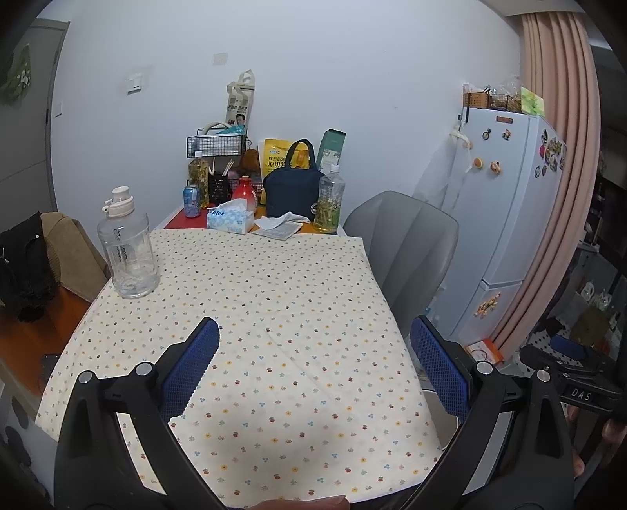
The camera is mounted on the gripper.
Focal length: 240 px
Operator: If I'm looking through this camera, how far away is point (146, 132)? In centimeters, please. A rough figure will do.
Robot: 89 centimeters
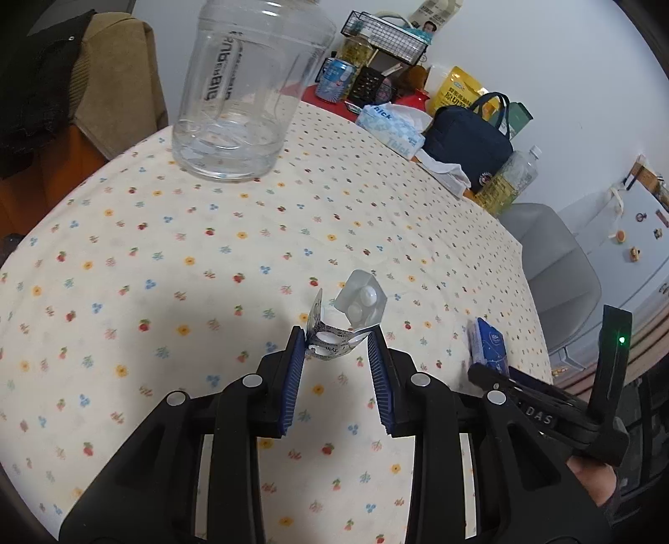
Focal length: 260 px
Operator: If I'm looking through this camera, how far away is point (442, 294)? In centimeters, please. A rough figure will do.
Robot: 26 centimeters
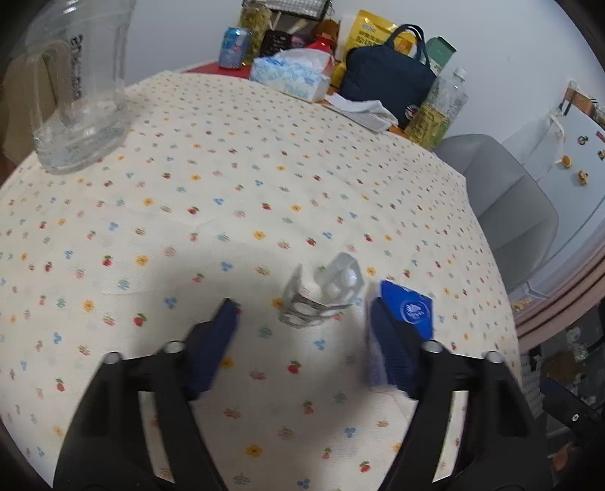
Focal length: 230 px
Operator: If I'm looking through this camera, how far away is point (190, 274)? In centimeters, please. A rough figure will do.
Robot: 12 centimeters
